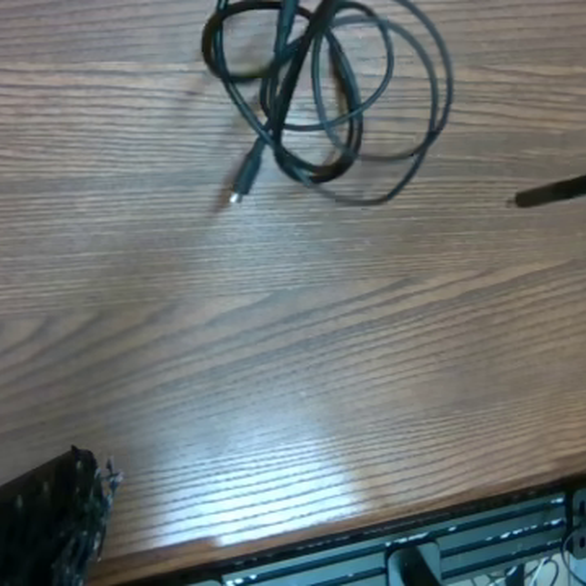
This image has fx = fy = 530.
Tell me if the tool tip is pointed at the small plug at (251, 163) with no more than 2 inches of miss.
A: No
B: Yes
A
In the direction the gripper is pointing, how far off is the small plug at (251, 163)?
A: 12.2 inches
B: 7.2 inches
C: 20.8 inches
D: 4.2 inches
A
